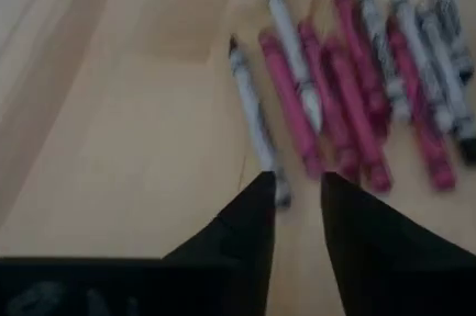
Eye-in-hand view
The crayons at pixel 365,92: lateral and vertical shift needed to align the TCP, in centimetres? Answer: 3.5 cm right, 1.4 cm up.
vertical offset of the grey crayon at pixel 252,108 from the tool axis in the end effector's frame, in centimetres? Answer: 0.7 cm up.
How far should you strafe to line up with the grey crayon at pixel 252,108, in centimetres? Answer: 1.8 cm left.
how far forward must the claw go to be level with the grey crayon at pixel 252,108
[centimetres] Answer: 6.4 cm.
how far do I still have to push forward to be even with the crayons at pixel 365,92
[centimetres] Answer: 6.5 cm.
